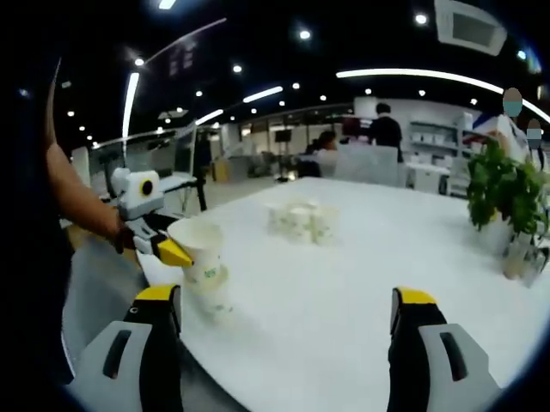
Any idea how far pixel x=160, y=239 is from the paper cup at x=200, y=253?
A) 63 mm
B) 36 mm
A) 63 mm
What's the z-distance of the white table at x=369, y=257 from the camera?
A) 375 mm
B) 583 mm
A) 375 mm
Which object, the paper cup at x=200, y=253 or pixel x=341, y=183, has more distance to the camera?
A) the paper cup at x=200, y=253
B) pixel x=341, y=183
B) pixel x=341, y=183
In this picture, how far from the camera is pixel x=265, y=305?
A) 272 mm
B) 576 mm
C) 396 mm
A) 272 mm
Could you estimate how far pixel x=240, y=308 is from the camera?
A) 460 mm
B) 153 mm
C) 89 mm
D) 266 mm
D) 266 mm
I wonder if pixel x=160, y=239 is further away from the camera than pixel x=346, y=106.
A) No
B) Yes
A) No
